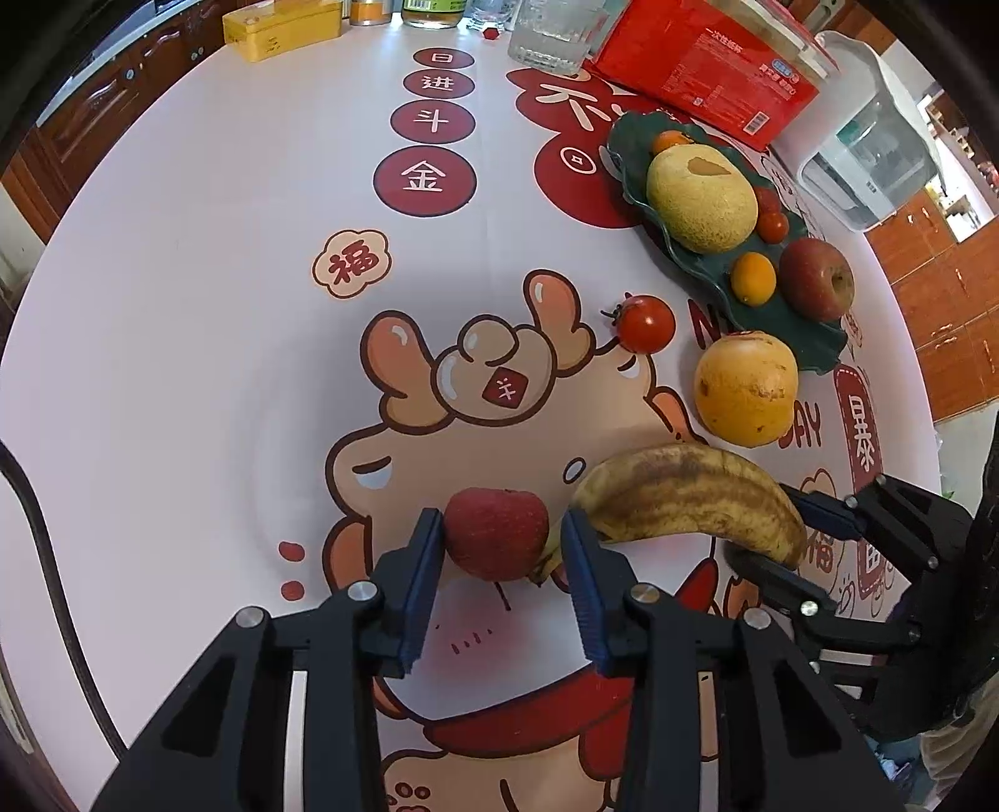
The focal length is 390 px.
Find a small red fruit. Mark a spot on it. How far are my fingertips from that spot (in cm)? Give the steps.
Where the fingertips would meet: at (496, 523), depth ≈ 13.1 cm
Small red fruit: at (496, 533), depth ≈ 10.6 cm
Forward = object depth − fingertip depth = 10.6 − 13.1 = -2.5 cm
Right of the fingertips ≈ 0.0 cm
Down from the fingertips ≈ -0.4 cm
Straight-line distance = √(forward² + right² + down²) = √((-2.5)² + 0.0² + (-0.4)²) = 2.5 cm
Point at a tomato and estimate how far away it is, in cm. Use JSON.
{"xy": [646, 323], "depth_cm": 15.3}
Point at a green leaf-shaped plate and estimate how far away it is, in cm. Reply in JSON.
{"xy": [805, 337], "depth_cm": 21.0}
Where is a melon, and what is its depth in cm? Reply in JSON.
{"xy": [702, 197], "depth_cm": 15.5}
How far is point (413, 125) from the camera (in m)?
0.18
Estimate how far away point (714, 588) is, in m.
0.15
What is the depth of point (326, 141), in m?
0.17
